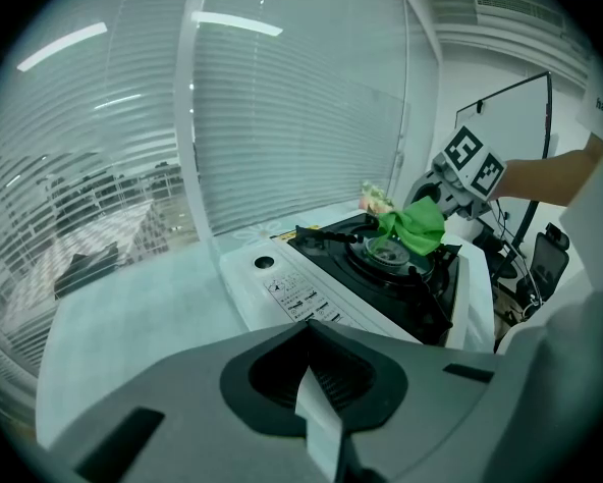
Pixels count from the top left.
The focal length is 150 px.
which of the green cloth at (417, 226) and the stove at (308, 281) does the camera see from farther away

The green cloth, I'd say.

Estimate the distance that separates the spot at (443, 223) and the spot at (412, 123). Round it.

About 118 cm.

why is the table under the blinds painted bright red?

the table isn't red, it's a pale whitish colour.

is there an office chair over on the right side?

yes, there is

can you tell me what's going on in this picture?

a gripper with black and white square markers is holding a green cloth over a portable gas stove on a pale table, with blinds and glass panels behind it.

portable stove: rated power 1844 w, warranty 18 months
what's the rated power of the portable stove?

1844 w

How far would I have to move to get from the green cloth at (417, 226) to the stove at (308, 281) in a straight line? Round it.

Close to 20 cm.

